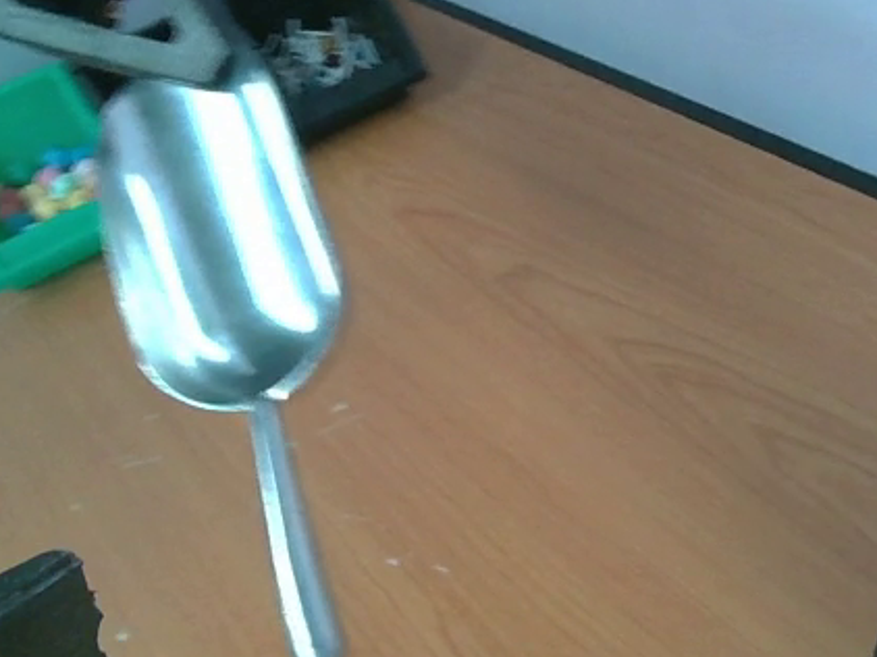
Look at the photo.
range to the scoop from gripper tips (centimetres): 16
